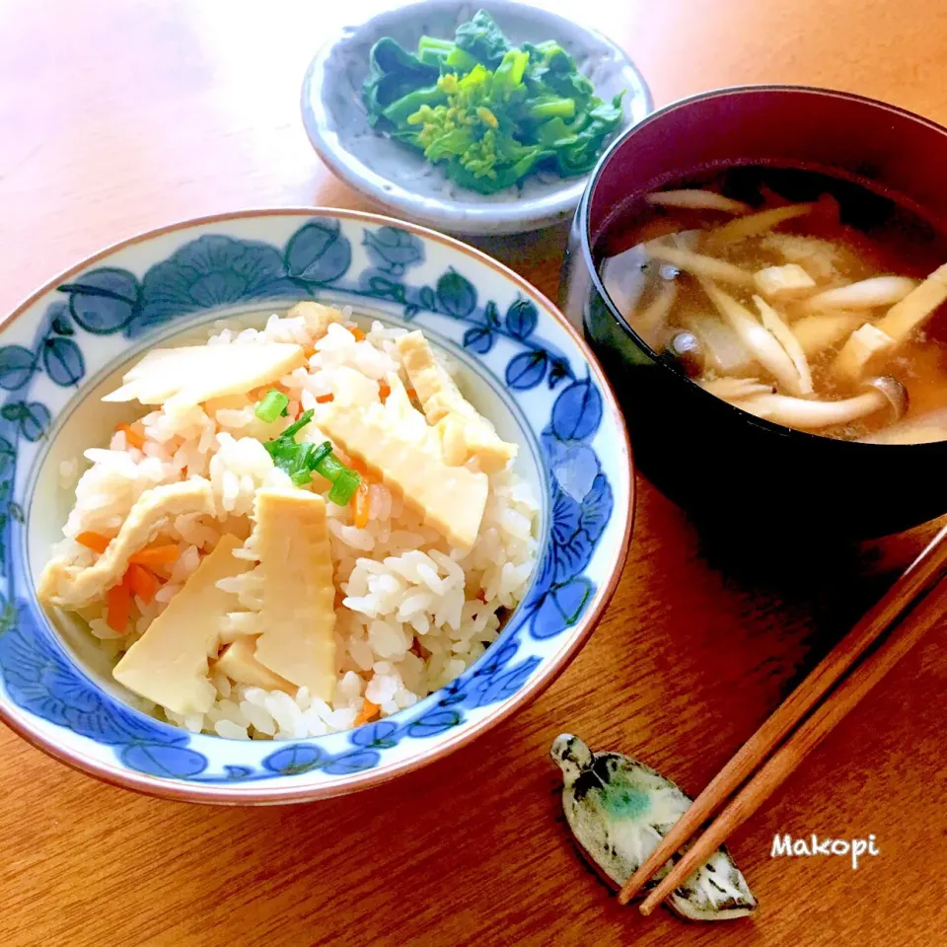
In the real scene, the bamboo shoot slice at x=297, y=589 and the shimeji mushroom at x=828, y=409 are separated by 11.9 cm, point to point.
In the real scene, the blanched green vegetable at x=489, y=105 and the cooked white rice at x=375, y=565 are separated by 17.5 cm, point to point.
In the real scene, point x=78, y=411 and point x=253, y=42 are separated by 19.6 cm, point to point.
In the real scene, point x=68, y=37 and point x=804, y=512 are separated by 28.8 cm, point to point.
From the lens, the bamboo shoot slice at x=297, y=589 is about 24.8 cm away.
Of the shimeji mushroom at x=828, y=409 and point x=253, y=42, the one in front from the camera's view is the shimeji mushroom at x=828, y=409.
The range offset of the blanched green vegetable at x=489, y=105 beyond the cooked white rice at x=375, y=565 is 11.7 cm.
